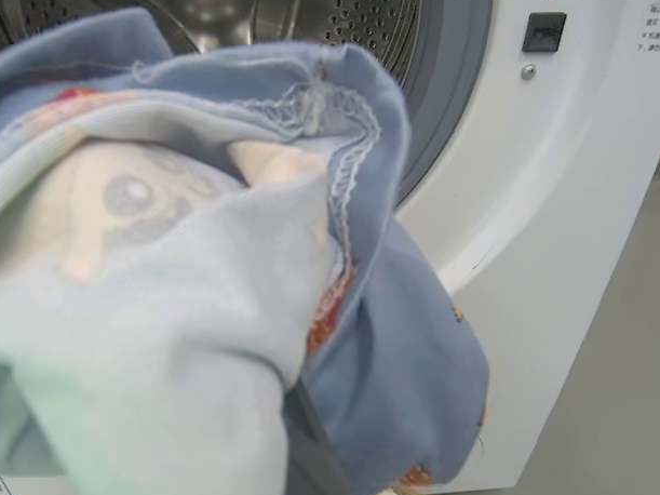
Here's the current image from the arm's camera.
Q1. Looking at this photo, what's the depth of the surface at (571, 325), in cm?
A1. ~44.6 centimetres

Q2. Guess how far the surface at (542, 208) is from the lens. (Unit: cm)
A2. ~37.7 centimetres

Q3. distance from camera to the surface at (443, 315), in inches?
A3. ~5.0 inches

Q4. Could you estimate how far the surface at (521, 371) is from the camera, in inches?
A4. ~18.4 inches

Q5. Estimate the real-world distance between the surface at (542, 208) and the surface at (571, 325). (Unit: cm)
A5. ~12.2 centimetres

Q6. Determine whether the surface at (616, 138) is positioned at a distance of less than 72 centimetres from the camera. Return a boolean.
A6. true

